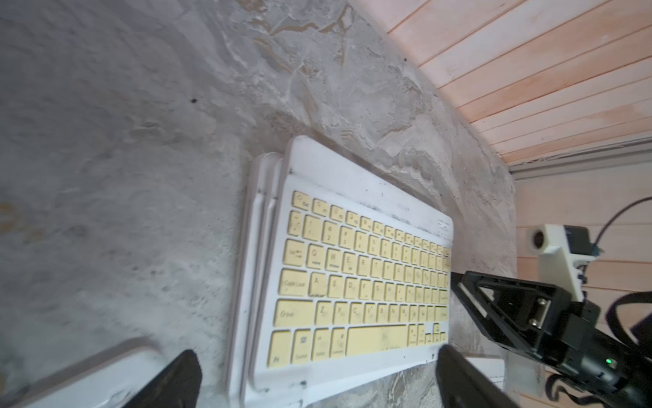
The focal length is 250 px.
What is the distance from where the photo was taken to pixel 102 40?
0.399ft

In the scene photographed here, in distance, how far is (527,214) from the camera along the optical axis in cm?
65.1

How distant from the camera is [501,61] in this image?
0.370 metres

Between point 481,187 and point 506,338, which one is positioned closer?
point 506,338

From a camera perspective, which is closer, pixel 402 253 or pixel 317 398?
pixel 317 398

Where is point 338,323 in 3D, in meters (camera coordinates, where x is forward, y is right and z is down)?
(0.175, 0.008, 0.079)

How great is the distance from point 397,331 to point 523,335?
122mm

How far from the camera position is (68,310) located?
10.4 cm

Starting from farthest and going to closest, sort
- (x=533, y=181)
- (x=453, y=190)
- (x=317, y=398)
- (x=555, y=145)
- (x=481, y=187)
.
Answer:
1. (x=533, y=181)
2. (x=555, y=145)
3. (x=481, y=187)
4. (x=453, y=190)
5. (x=317, y=398)

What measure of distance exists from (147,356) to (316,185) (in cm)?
12.8

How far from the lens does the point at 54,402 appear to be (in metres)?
0.097

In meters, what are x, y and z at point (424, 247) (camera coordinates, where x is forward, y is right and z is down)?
(0.261, 0.100, 0.043)

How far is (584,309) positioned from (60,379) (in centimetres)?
36.3

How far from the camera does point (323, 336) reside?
166mm

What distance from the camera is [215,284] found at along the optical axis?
14.6cm

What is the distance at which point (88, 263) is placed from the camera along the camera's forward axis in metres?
0.110

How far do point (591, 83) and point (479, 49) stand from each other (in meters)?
0.206

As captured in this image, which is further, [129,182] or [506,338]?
[506,338]

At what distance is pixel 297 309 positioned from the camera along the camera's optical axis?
6.13 inches

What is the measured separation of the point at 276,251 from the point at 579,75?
1.667ft

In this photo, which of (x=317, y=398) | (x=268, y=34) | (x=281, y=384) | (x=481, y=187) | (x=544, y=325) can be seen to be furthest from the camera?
(x=481, y=187)

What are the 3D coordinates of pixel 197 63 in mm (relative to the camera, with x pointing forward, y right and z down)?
(151, -77, -78)

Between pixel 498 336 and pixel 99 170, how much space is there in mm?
338
